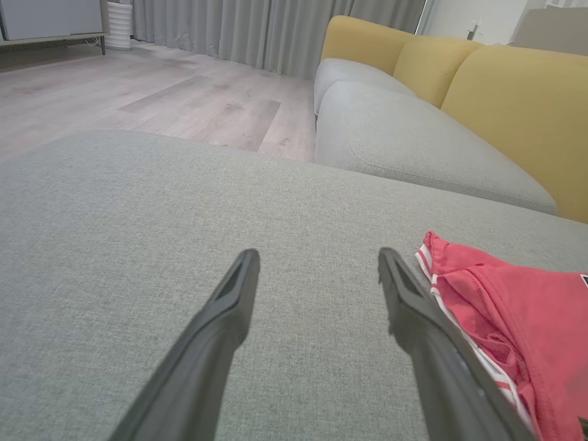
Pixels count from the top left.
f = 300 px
In this image, the depth of the spot at pixel (369,173) is roughly 644 mm.
The spot at pixel (484,162) lies at roughly 714 mm from the camera.
In camera coordinates, the spot at pixel (272,87) has a depth of 2711 mm.
Measured point to point, the spot at pixel (364,375) and the spot at pixel (484,162) are 726 mm apart.
The estimated depth of the spot at pixel (364,375) from the camera is 183 mm.
Judging by eye, the spot at pixel (29,407) is 147 mm from the camera.
Depth-wise, of the spot at pixel (15,109) and the spot at pixel (450,219), the nearer is the spot at pixel (450,219).
The straight-line distance between the spot at pixel (369,173) and the spot at pixel (29,407) is 611 mm.
